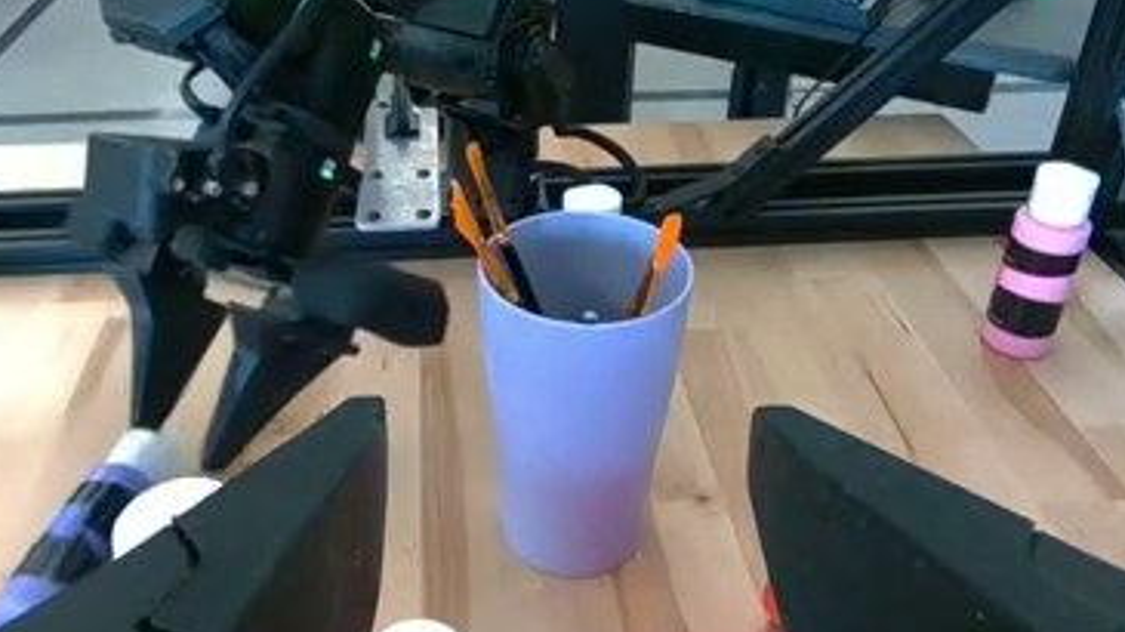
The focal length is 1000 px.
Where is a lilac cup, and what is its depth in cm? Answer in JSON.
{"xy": [577, 377], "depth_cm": 34.0}
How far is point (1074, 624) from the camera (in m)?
0.061
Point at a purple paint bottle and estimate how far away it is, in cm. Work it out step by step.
Pixel: (1049, 223)
Endpoints: (1012, 354), (1072, 163)
Apparent size = √((1072 − 1012)² + (354 − 163)²) = 200 px
True size ≈ 10.0 cm
Depth = focal length × true size / apparent size = 1000 × 10.0 / 200 = 50.0 cm
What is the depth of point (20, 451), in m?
0.463
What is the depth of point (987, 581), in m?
0.067
